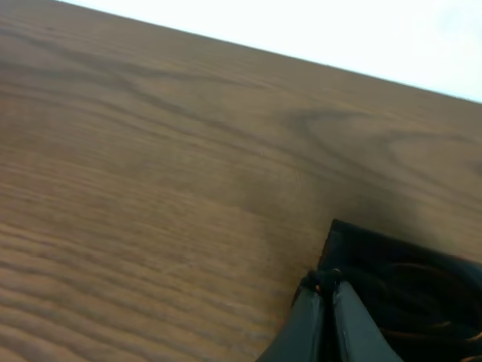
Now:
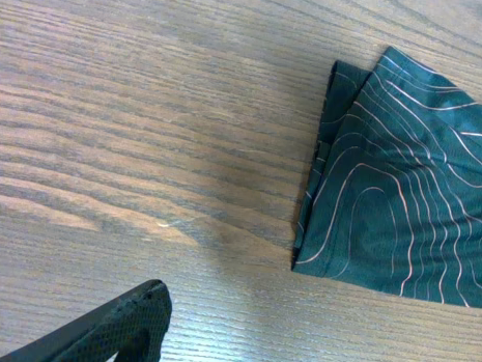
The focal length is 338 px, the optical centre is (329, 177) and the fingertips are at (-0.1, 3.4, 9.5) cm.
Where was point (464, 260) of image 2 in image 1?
out of view
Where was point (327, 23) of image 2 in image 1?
[329, 181]
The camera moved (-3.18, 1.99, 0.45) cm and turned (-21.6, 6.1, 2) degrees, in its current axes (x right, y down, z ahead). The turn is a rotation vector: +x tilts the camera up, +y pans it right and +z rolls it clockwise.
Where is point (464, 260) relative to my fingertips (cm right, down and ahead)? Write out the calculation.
Match in image 1: out of view, so can't triangulate
Estimated depth ≈ 23.5 cm
Right of the camera = (x − centre x) × depth / focal length = (464 − 329) × 23.5 / 338 = 9.4 cm
Down from the camera = (y − centre y) × depth / focal length = (260 − 177) × 23.5 / 338 = 5.8 cm
Offset = (right, down, depth) − fingertips = (9.4, 5.8, 23.5) − (-0.1, 3.4, 9.5) = (9.5, 2.4, 14.0) cm
Would closing now pinch that exact spot? no
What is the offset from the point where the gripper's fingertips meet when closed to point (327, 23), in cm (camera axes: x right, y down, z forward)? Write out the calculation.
Match in image 1: (329, 181)
Lens distortion: small
With the camera's turn undone = (329, 181) rotated by (21.6, -6.1, -2) degrees = (289, 48)
Disparity in x = 289 − 327 = -38 px
Pixels from centre = 289 − 329 = -40 px
Depth = (focal length × move right − pixels from centre × move ahead) / disparity = (338 × (-3.18) − (-40) × 0.45) / (-38) = (-1074.84 − (-18)) / (-38) = -1056.84 / (-38) = 27.8 cm
Right of the camera = (x − centre x) × depth / focal length = (327 − 329) × 27.8 / 338 = -0.2 cm
Down from the camera = (y − centre y) × depth / focal length = (23 − 177) × 27.8 / 338 = -12.7 cm
Offset = (right, down, depth) − fingertips = (-0.2, -12.7, 27.8) − (-0.1, 3.4, 9.5) = (-0.1, -16.1, 18.3) cm
Would closing now pinch that exact spot? no
